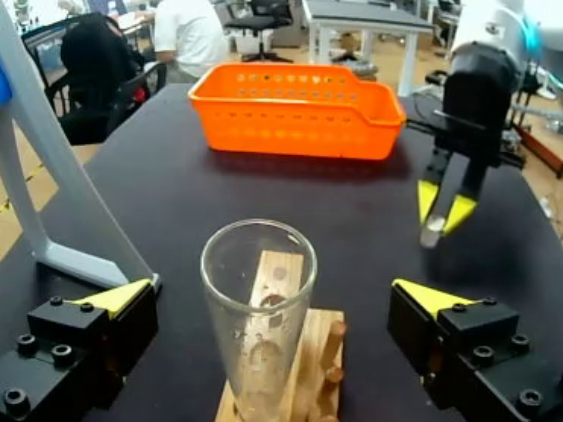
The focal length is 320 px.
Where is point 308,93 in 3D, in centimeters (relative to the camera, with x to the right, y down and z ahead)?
(4.7, -19.5, 51.1)

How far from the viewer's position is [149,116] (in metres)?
0.55

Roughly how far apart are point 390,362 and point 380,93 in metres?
0.41

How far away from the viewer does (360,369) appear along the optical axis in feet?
0.76

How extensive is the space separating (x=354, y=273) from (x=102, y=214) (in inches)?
9.04

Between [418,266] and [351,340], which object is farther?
[418,266]

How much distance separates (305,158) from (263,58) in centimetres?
277.5

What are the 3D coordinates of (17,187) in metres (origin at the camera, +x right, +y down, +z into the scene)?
(-0.239, -0.012, 0.220)

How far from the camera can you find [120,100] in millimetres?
1043

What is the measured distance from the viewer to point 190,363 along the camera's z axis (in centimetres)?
23.5

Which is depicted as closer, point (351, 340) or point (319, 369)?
point (319, 369)

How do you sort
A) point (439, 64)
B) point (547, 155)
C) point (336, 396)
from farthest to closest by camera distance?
1. point (439, 64)
2. point (547, 155)
3. point (336, 396)

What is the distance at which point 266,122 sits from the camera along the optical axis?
0.41 m

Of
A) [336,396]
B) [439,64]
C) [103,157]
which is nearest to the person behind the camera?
[336,396]

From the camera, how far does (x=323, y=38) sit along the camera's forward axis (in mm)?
1587

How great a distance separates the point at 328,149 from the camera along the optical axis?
0.43 m

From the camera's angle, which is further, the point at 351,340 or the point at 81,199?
the point at 351,340

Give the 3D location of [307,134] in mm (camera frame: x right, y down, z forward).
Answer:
(34, -100, 415)

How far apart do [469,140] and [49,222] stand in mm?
498

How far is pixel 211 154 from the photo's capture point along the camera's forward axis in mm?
452

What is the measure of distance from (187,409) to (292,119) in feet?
1.12

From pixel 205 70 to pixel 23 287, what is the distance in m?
1.60

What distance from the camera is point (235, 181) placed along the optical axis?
0.41 meters
